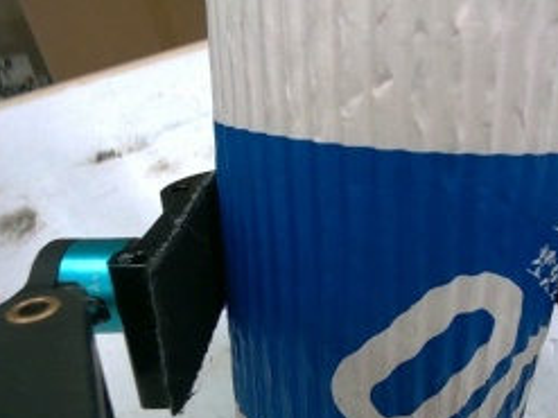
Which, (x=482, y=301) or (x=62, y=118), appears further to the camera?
(x=62, y=118)

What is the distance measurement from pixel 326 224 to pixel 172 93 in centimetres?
32.7

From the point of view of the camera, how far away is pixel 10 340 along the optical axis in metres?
0.065

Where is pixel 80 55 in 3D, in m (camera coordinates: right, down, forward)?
(-0.615, -0.480, 1.662)

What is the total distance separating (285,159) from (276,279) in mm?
19

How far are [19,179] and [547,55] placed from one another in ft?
0.968

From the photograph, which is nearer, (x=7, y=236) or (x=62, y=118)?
(x=7, y=236)

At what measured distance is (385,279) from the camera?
0.068 metres

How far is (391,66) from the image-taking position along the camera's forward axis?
5.9 centimetres

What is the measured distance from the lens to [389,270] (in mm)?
68

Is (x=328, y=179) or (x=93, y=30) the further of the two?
(x=93, y=30)

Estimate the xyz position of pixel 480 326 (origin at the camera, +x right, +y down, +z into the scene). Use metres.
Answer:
(0.030, 0.018, 0.070)

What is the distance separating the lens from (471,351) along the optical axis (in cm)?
7.2

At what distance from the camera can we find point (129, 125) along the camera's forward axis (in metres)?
0.337

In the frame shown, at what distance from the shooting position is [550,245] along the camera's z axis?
0.071m

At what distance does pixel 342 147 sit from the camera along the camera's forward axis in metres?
0.064
